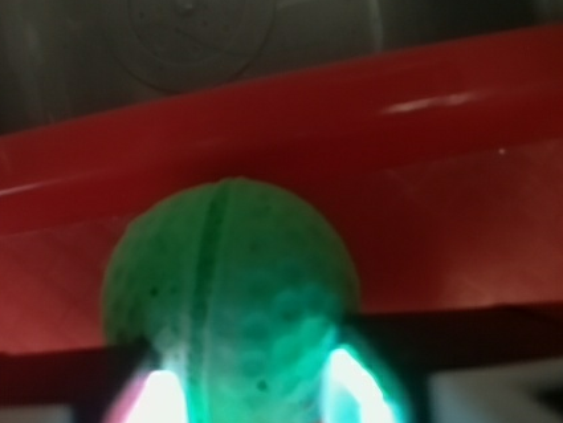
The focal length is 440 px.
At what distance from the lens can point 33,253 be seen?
99 mm

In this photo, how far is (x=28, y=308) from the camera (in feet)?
0.327

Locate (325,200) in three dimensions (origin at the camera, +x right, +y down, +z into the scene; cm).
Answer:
(1.0, -0.2, 9.7)

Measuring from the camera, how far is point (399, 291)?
0.097 meters

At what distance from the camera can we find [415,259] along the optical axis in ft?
0.320

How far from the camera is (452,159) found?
0.096 m

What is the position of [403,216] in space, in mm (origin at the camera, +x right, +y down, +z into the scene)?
(27, 1, 97)

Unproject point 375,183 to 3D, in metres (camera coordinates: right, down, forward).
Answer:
(0.021, -0.006, 0.097)

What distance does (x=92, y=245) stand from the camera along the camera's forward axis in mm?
98

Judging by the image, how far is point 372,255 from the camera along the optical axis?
0.320 ft

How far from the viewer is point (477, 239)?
97mm

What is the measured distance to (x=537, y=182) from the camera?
9.5cm
